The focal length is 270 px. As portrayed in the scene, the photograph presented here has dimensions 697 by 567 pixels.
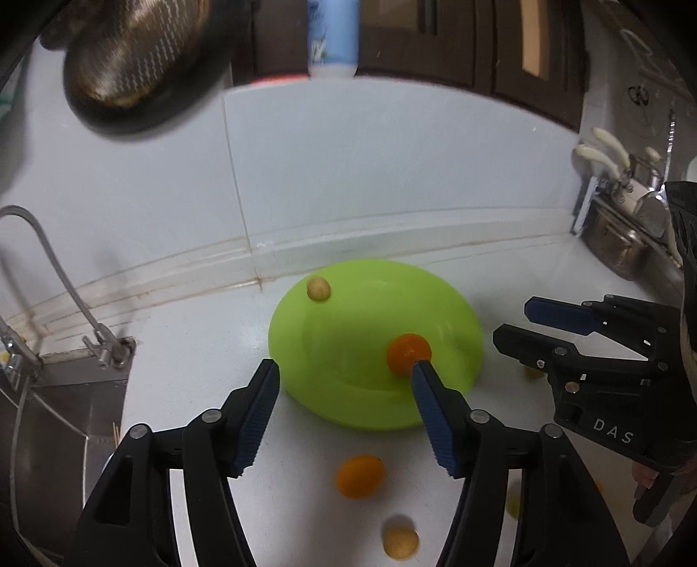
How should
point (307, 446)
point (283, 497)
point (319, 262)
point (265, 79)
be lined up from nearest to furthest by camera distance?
point (283, 497) < point (307, 446) < point (265, 79) < point (319, 262)

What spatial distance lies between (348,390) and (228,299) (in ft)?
0.655

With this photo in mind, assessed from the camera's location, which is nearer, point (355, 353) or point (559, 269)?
point (355, 353)

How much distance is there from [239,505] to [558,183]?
0.706m

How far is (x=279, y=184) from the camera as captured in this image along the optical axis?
0.944ft

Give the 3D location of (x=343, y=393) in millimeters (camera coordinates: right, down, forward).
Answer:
(-2, 85, 220)

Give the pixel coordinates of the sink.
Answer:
(39,419)

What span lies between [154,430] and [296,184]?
31.3 cm

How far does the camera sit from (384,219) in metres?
0.359

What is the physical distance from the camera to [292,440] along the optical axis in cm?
19.8

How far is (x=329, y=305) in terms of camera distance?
305 millimetres

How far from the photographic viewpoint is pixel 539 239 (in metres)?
0.441

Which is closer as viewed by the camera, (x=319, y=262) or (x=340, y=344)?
(x=340, y=344)

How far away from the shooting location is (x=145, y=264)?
29.2 centimetres

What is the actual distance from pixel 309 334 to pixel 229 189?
0.188m

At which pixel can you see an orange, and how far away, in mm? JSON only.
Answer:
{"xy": [407, 353], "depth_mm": 222}

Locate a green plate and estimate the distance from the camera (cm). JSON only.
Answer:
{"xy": [349, 384], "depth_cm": 23.2}

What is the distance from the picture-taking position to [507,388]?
0.222 metres

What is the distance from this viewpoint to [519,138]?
31.0 centimetres

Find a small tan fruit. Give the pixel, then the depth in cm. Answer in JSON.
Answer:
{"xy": [318, 289], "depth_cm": 30.8}

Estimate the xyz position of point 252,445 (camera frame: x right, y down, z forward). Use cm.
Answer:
(-3.1, 5.1, 7.6)
